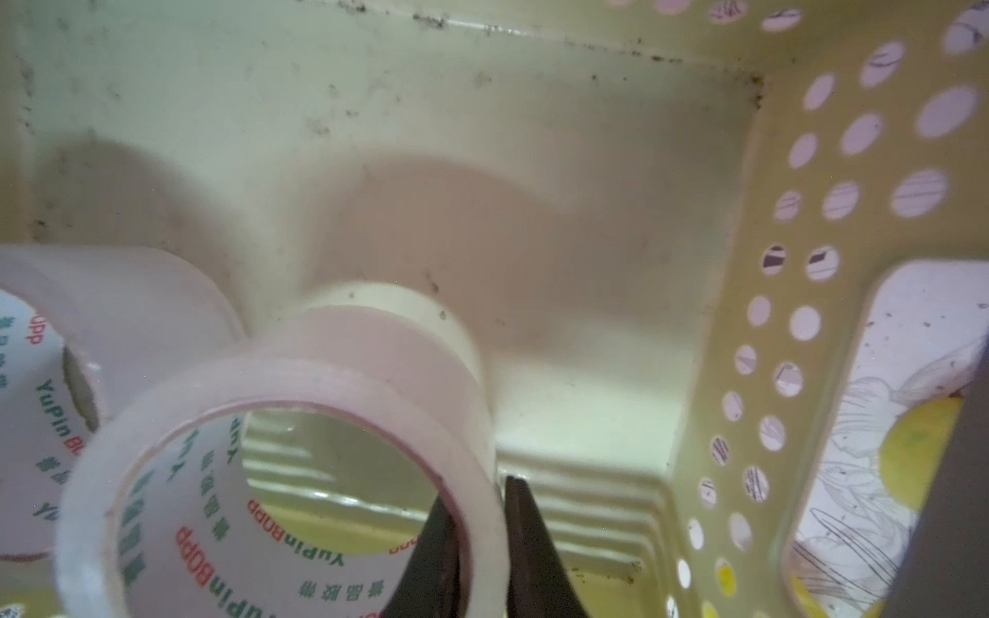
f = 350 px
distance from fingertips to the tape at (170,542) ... 8 cm.
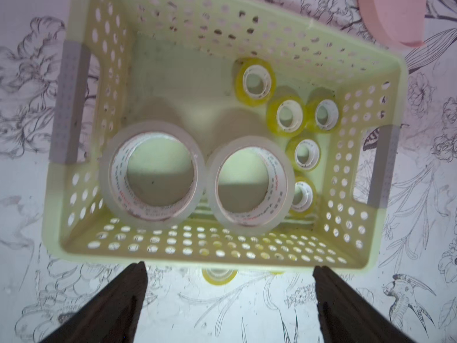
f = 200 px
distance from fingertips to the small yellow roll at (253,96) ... 19 cm.
